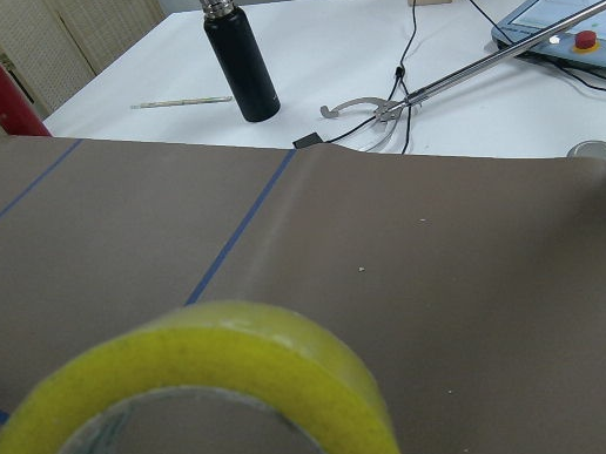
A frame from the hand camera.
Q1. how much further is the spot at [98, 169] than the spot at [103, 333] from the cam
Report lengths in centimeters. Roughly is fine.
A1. 25 cm.

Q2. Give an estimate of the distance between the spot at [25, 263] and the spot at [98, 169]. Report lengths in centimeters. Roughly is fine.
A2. 18 cm.

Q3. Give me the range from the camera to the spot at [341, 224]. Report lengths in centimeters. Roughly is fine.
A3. 56 cm.

